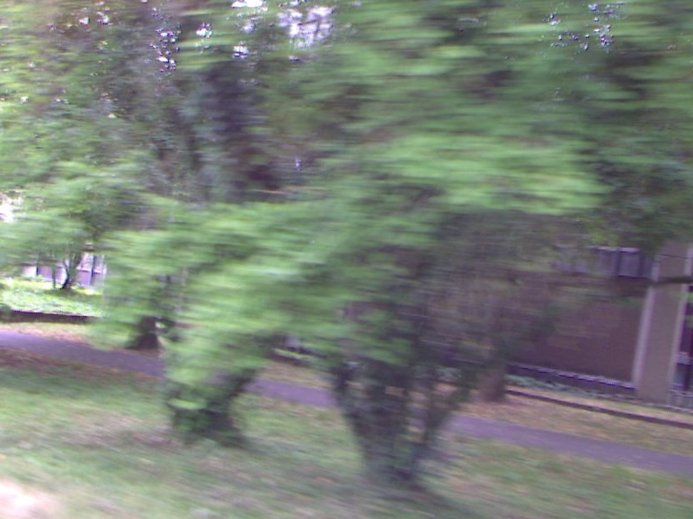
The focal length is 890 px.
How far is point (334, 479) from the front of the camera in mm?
8155

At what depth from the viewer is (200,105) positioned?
642 centimetres

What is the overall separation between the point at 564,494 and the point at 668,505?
1.02 metres

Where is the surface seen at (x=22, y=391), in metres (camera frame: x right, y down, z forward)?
(-4.20, 1.65, 11.34)

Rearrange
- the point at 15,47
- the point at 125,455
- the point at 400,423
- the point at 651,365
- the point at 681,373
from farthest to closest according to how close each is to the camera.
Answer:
the point at 681,373, the point at 651,365, the point at 125,455, the point at 400,423, the point at 15,47

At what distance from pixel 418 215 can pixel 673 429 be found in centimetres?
1294

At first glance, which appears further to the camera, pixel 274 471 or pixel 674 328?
pixel 674 328

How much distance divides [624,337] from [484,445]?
11813mm

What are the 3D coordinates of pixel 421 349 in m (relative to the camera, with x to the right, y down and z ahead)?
(0.60, 0.70, 7.12)

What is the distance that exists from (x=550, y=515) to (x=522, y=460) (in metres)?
2.66

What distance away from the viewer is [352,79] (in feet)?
11.7

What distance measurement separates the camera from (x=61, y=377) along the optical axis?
1348 centimetres

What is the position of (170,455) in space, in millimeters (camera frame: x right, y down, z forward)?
(-1686, 1806, 8360)

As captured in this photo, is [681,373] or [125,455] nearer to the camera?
[125,455]

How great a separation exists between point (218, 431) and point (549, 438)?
572cm

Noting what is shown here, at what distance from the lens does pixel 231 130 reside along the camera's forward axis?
21.1 feet

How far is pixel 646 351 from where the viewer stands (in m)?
20.9

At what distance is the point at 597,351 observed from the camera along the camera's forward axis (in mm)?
22219

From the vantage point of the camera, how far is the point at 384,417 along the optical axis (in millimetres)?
7224

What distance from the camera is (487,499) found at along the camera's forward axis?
27.3 ft

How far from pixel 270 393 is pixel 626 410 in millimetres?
7902

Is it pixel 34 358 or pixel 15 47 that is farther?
pixel 34 358

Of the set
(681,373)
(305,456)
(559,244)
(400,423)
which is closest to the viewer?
(559,244)
